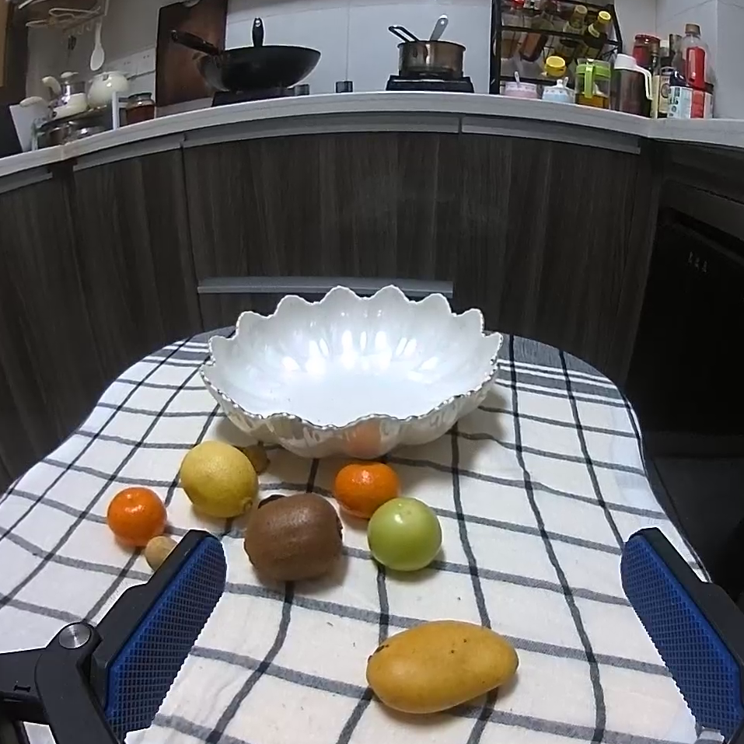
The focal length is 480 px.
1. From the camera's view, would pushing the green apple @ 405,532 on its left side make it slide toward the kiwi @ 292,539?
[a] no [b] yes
a
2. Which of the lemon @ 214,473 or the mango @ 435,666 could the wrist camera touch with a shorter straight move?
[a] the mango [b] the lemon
a
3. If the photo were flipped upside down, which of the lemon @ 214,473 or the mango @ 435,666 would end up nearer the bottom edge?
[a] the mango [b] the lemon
b
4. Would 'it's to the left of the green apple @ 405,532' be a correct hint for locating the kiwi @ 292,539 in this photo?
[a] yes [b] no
a
